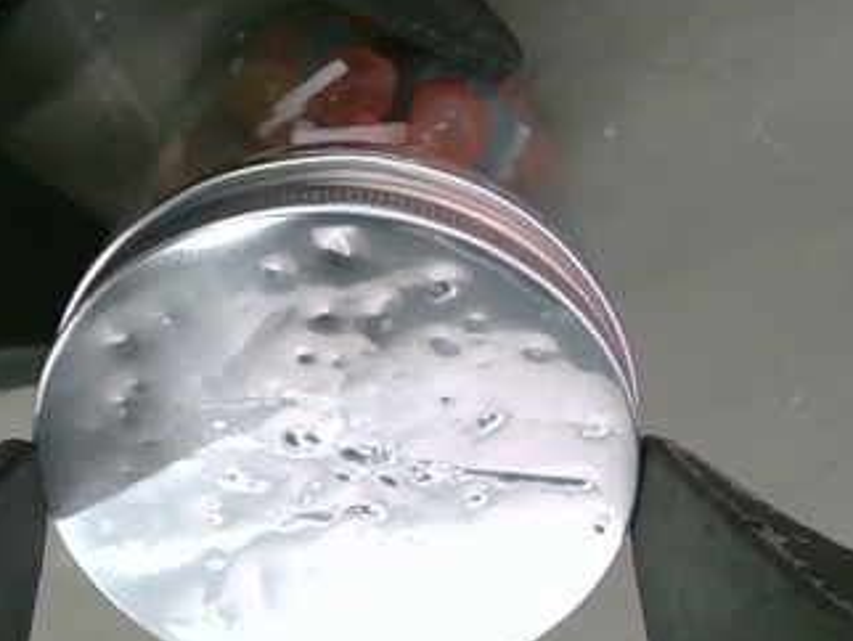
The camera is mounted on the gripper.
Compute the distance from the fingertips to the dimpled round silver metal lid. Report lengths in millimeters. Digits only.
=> 16
